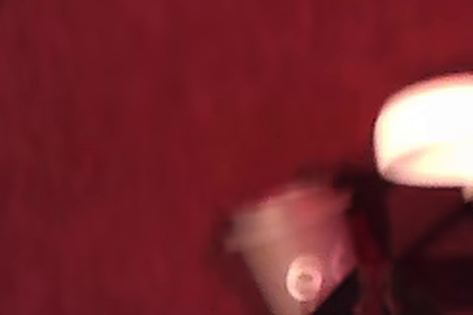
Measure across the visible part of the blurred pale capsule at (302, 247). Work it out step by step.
True size ≈ 2.9 cm
Opposite edges: (254, 277), (346, 221)
Size in the image = sqrt((346 - 254)^2 + (277 - 221)^2) = 108 px
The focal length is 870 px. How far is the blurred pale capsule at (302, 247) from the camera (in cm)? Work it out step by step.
Depth = focal length * true size / size in the image = 870 * 2.9 / 108 = 23.4 cm
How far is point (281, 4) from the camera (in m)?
0.27
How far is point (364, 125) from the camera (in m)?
0.27
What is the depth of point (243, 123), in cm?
26.0
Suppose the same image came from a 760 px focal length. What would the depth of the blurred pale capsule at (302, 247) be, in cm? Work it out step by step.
Depth = focal length * true size / size in the image = 760 * 2.9 / 108 = 20.4 cm
